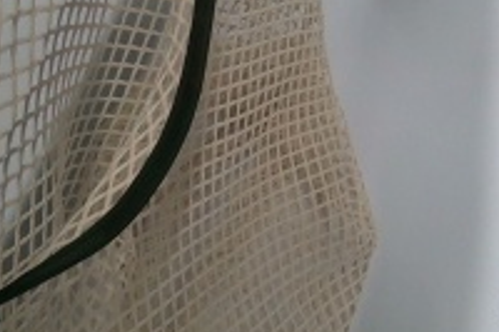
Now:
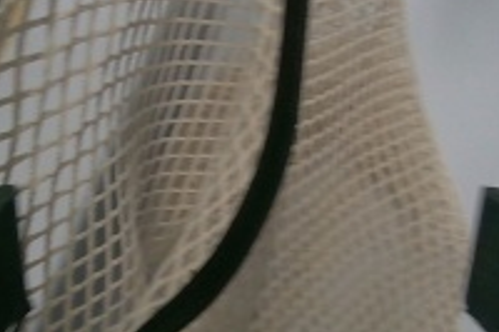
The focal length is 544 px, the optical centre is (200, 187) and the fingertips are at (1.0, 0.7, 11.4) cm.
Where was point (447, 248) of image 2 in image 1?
[359, 237]
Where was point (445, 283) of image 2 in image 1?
[354, 268]
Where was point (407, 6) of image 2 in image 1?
[323, 11]
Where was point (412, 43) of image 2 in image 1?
[328, 47]
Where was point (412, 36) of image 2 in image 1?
[328, 40]
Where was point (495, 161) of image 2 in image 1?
[405, 160]
